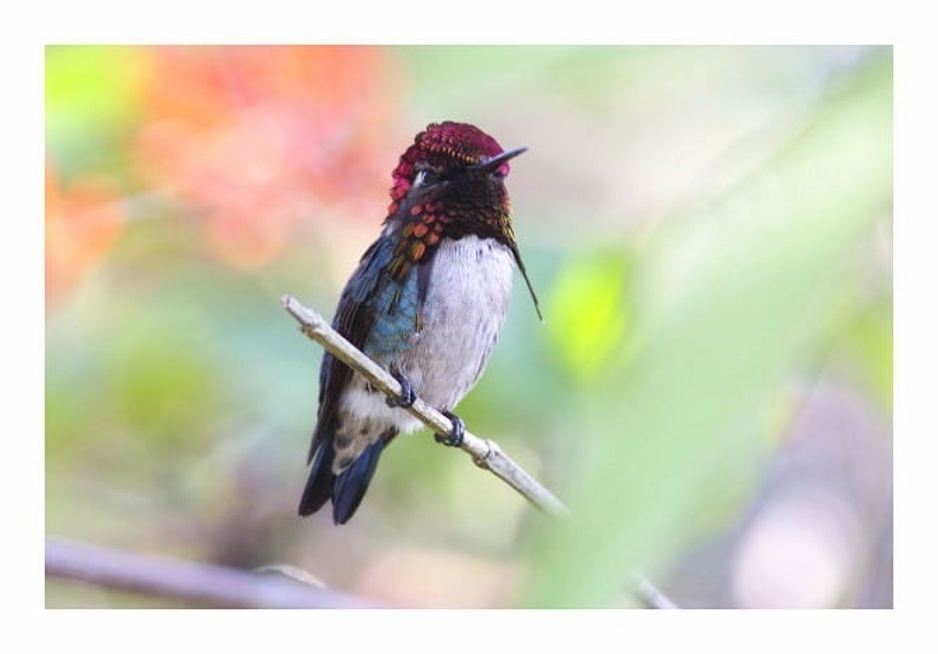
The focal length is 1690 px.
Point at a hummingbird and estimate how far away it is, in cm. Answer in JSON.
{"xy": [417, 308], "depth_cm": 20.5}
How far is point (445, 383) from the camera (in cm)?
20.8
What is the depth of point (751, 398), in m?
0.094
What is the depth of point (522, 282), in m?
0.203
